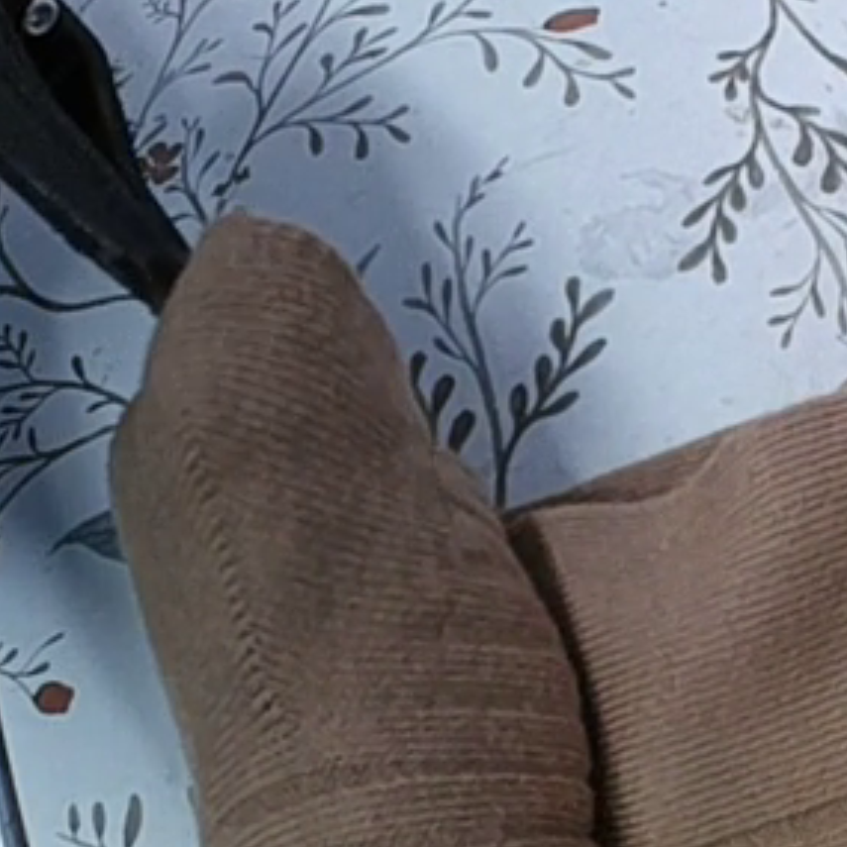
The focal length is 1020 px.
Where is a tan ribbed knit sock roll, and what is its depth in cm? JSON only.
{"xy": [370, 676], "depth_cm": 8.9}
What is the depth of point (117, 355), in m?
0.190
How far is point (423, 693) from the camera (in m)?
0.089
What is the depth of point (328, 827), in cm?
8.3
